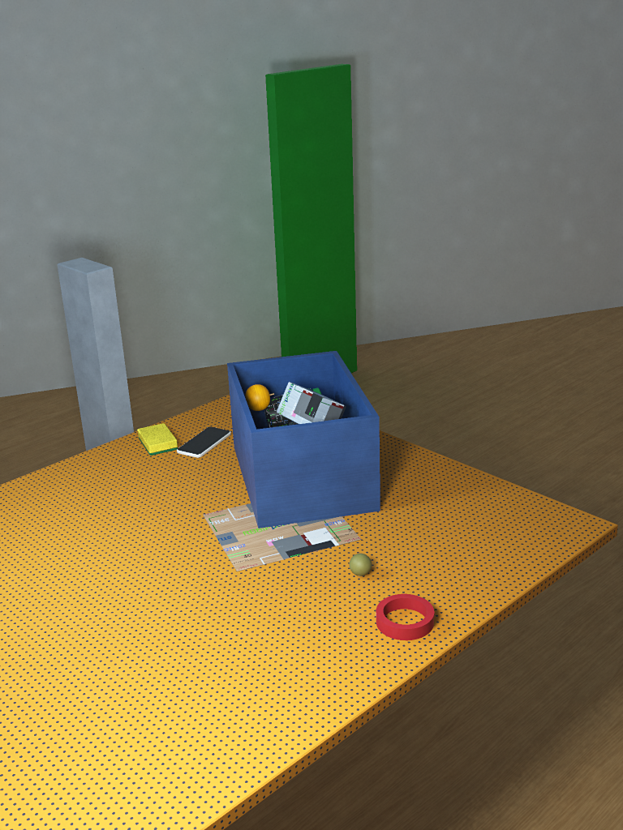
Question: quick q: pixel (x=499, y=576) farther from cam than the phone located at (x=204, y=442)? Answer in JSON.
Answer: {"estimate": false}

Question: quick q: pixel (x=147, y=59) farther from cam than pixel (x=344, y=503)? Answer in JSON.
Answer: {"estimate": true}

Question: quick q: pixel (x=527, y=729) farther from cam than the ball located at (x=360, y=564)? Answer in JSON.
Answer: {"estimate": true}

